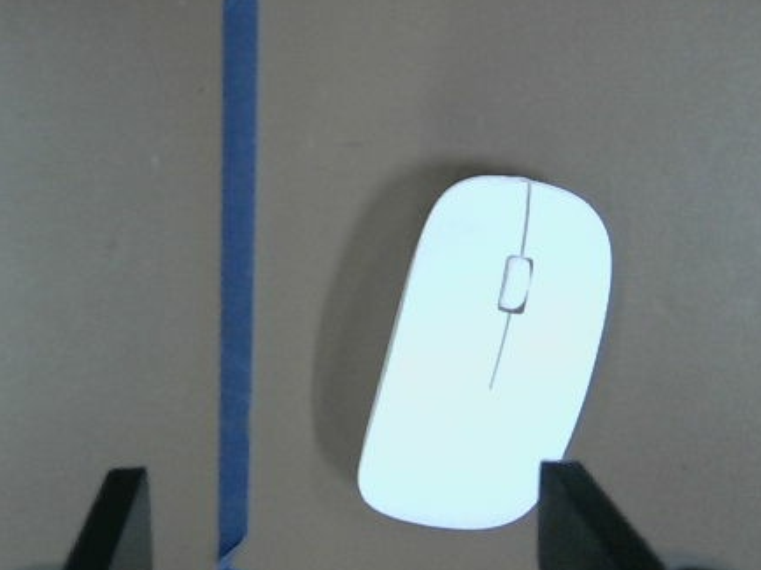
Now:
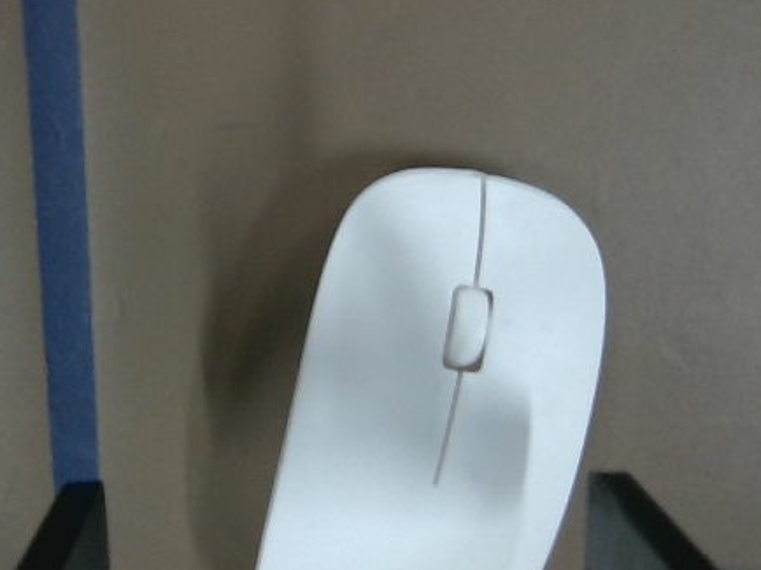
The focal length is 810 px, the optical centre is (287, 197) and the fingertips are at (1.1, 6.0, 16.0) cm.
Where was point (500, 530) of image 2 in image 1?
[532, 429]
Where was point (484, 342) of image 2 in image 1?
[526, 294]
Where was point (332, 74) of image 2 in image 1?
[427, 109]
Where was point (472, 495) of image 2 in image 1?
[515, 400]
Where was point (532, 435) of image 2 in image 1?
[554, 363]
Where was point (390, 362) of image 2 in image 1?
[463, 307]
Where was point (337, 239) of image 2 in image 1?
[430, 221]
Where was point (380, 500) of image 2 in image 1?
[452, 403]
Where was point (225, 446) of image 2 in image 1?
[341, 363]
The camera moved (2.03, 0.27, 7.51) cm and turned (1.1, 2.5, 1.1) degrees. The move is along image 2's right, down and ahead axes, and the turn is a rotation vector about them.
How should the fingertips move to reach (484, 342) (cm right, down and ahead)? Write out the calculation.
Same point in image 1: (526, 294)
Lens distortion: small
Without the rotation = (526, 294) rotated by (-1.1, -2.5, -1.1) degrees = (491, 304)
Shift in y = 304 - 342 = -38 px
Pixels from centre = 304 - 197 = 107 px
Depth = (focal length · move down - pixels from centre · move ahead) / shift = (810 · 0.27 - 107 · 7.51) / (-38) = (218.7 - 803.57) / (-38) = -584.87 / (-38) = 15.4 cm
Right of the camera = (x - centre x) · depth / focal length = (484 - 287) · 15.4 / 810 = 3.7 cm
Down from the camera = (y - centre y) · depth / focal length = (342 - 197) · 15.4 / 810 = 2.8 cm
Offset = (right, down, depth) - fingertips = (3.7, 2.8, 15.4) - (1.1, 6.0, 16.0) = (2.6, -3.2, -0.6) cm
Is that point where the fingertips would close? no
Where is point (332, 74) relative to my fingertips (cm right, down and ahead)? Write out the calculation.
Same point in image 1: (427, 109)
Lens distortion: small
Without the rotation = (427, 109) rotated by (-1.1, -2.5, -1.1) degrees = (389, 123)
Shift in x = 389 - 332 = 57 px
Pixels from centre = 389 - 287 = 102 px
Depth = (focal length · move right - pixels from centre · move ahead) / shift = (810 · 2.03 - 102 · 7.51) / 57 = (1644.3 - 766.02) / 57 = 878.28 / 57 = 15.4 cm
Right of the camera = (x - centre x) · depth / focal length = (332 - 287) · 15.4 / 810 = 0.9 cm
Down from the camera = (y - centre y) · depth / focal length = (74 - 197) · 15.4 / 810 = -2.3 cm
Offset = (right, down, depth) - fingertips = (0.9, -2.3, 15.4) - (1.1, 6.0, 16.0) = (-0.2, -8.3, -0.6) cm
Is that point where the fingertips would close? no
